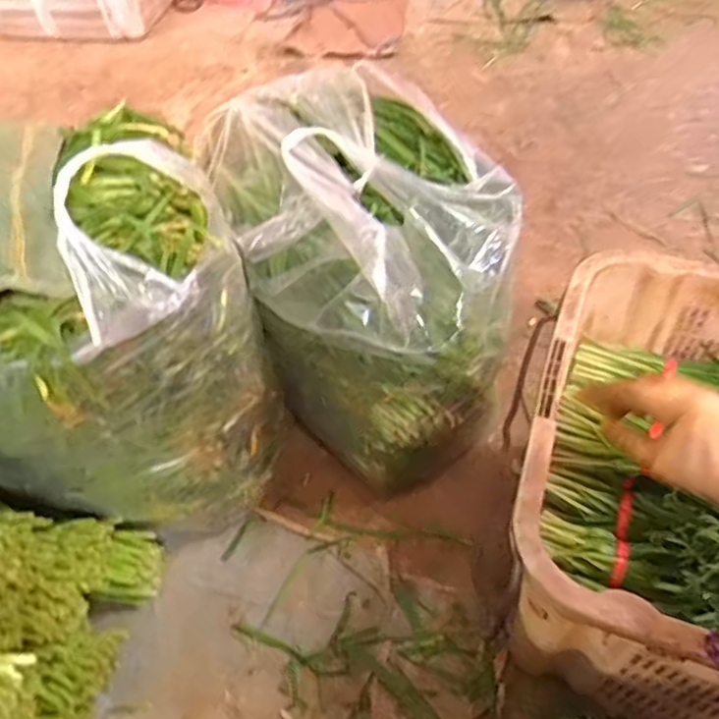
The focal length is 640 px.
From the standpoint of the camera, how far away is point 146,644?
848 mm

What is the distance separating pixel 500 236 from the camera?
0.796 meters

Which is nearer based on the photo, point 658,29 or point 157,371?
point 157,371

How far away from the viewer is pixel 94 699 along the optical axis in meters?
0.801

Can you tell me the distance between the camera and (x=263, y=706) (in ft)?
2.609

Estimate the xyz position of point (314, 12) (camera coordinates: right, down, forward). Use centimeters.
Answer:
(-14.0, -108.7, 199.3)

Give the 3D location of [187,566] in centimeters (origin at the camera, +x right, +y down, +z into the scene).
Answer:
(-24.7, 29.7, 91.3)

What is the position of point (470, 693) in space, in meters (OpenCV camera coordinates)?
(0.139, 0.416, 0.791)

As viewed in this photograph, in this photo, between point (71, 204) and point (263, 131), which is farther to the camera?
point (263, 131)

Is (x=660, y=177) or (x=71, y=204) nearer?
(x=71, y=204)

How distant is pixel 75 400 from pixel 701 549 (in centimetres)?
65.2

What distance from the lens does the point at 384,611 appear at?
857 millimetres

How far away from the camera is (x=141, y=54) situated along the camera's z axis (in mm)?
1946

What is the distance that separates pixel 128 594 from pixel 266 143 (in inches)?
24.81

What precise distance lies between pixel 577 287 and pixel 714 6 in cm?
169.4

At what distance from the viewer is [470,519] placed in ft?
3.176

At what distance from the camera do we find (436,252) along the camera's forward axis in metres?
0.768

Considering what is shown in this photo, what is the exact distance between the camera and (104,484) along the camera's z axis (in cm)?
78.5

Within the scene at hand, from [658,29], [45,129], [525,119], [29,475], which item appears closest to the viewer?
[45,129]

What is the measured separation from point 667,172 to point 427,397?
93.8 cm

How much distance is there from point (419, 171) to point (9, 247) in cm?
49.9

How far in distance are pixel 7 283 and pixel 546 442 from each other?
0.521 meters

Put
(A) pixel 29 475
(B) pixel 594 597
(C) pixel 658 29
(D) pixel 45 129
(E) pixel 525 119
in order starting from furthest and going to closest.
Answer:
(C) pixel 658 29 → (E) pixel 525 119 → (A) pixel 29 475 → (D) pixel 45 129 → (B) pixel 594 597
